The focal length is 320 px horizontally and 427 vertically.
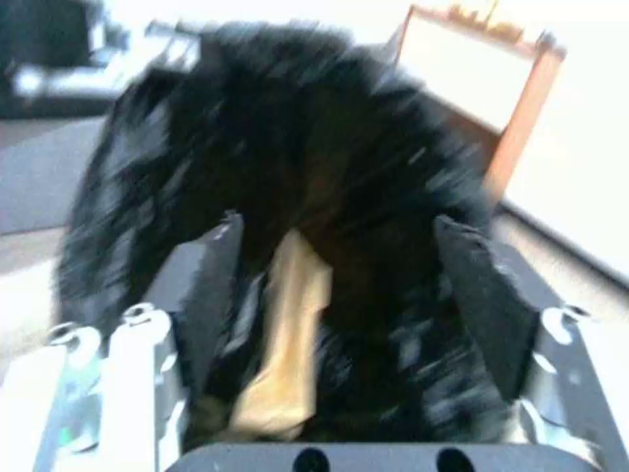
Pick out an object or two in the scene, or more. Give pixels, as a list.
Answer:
- crumpled brown paper bag (288, 341)

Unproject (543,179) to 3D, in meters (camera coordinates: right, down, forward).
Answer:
(0.797, -0.151, 1.109)

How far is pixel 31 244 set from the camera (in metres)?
0.592

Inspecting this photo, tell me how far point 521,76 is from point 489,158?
172 millimetres

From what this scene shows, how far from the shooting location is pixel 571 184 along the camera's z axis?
1.057 meters

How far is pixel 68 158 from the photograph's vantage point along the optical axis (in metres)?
0.583

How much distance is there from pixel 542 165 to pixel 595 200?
170 millimetres

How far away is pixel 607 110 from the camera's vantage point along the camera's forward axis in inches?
38.08

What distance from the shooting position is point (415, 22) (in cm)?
98.5

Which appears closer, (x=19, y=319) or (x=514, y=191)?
(x=19, y=319)

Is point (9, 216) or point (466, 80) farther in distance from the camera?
point (466, 80)

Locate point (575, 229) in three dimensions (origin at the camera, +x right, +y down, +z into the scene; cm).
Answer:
(87.7, -2.0, 107.0)

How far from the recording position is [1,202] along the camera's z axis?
56.0cm

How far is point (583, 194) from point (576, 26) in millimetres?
393

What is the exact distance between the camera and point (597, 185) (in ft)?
3.321

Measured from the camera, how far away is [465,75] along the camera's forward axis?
91.4cm

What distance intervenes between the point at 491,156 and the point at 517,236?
27.0 centimetres

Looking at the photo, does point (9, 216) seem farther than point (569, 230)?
No
